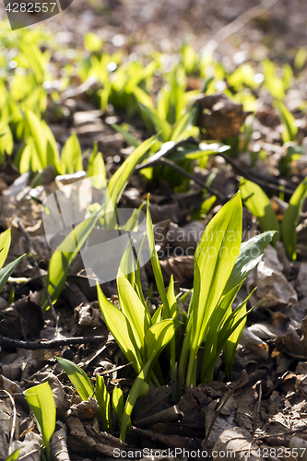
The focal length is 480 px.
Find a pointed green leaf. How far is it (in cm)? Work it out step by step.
Location: (156, 263)
Endpoints: (147, 196), (167, 317)
Size in the image = √((167 - 147)² + (317 - 196)²) = 123 px
Actual size ≈ 8.1 cm
Distance from the camera = focal length · actual size / size in the image = 480 · 8.1 / 123 = 31.6 cm
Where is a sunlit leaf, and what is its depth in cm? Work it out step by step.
Location: (259, 206)
Endpoints: (242, 178), (278, 239)
Size in the image = √((278 - 242)² + (239 - 178)²) = 71 px
Actual size ≈ 6.9 cm
Distance from the camera = focal length · actual size / size in the image = 480 · 6.9 / 71 = 46.6 cm
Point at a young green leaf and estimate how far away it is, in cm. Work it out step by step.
Location: (213, 272)
Endpoints: (187, 384), (239, 193)
Size in the image = √((239 - 187)² + (384 - 193)²) = 198 px
Actual size ≈ 12.9 cm
Distance from the camera = focal length · actual size / size in the image = 480 · 12.9 / 198 = 31.3 cm
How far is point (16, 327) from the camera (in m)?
0.389
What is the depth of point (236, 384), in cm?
35.3
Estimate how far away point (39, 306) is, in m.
0.400
